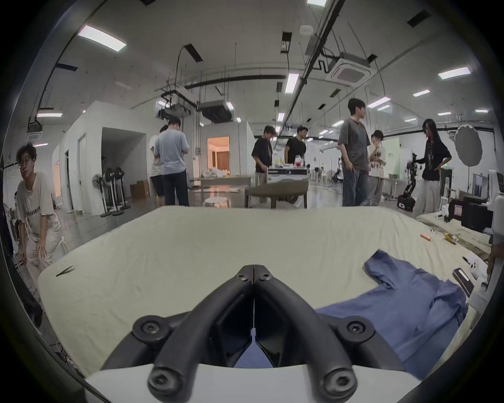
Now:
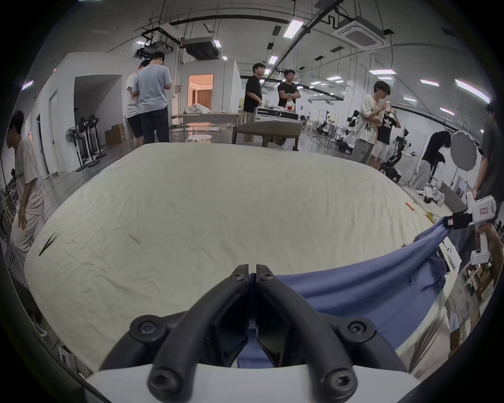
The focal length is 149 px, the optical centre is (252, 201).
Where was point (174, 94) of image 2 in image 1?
[194, 156]
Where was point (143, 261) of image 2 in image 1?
[143, 304]
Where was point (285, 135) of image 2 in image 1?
[293, 193]
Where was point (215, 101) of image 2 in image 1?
[233, 162]
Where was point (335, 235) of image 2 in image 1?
[325, 293]
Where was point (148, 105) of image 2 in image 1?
[168, 168]
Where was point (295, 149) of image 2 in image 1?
[305, 206]
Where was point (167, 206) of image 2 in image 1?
[171, 265]
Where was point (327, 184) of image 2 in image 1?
[328, 239]
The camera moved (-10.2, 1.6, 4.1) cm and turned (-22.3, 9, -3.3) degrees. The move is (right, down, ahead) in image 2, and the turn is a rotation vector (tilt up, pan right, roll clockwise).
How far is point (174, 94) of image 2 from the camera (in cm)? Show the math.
In image 1: (194, 156)
Lens distortion: too large to triangulate
Estimated depth ≈ 456.7 cm
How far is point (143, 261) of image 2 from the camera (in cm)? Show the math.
In image 1: (143, 304)
Lens distortion: too large to triangulate
Estimated depth ≈ 22.9 cm
